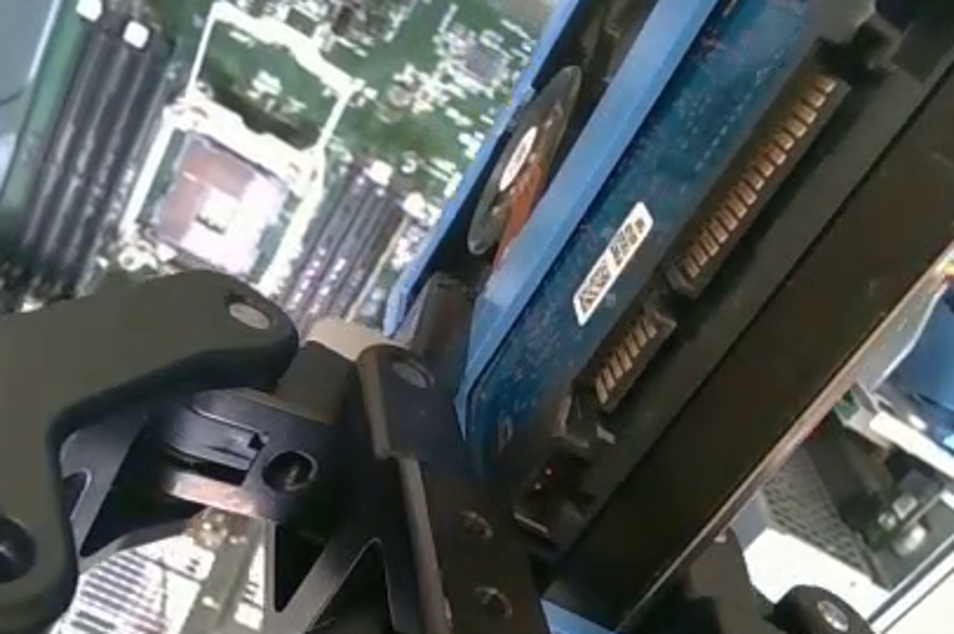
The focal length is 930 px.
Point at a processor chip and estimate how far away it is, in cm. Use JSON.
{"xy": [219, 205], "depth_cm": 43.8}
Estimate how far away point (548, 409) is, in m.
0.10
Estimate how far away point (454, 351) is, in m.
0.13
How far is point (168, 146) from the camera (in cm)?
42.4
